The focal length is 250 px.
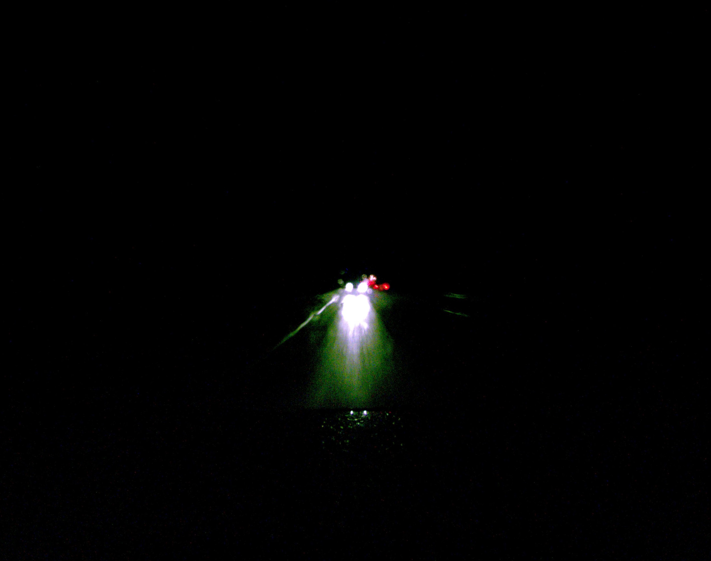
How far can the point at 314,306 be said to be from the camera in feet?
48.3

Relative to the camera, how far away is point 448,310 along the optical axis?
13834mm

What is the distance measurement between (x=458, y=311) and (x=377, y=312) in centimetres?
456

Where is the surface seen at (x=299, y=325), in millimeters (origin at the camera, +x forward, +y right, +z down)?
(8840, -2030, 1483)

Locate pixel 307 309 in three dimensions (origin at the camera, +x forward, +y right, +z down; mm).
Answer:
(12396, -2476, 1326)

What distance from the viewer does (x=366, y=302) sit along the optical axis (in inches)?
761

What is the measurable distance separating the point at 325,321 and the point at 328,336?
2783 millimetres

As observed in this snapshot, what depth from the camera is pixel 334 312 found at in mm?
13212

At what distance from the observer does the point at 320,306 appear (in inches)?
582

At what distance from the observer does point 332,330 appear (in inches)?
332

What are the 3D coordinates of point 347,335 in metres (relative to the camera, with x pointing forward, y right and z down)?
(7.81, -0.30, 1.62)

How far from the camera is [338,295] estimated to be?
1018 inches

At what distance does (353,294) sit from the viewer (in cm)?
3124

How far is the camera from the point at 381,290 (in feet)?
114
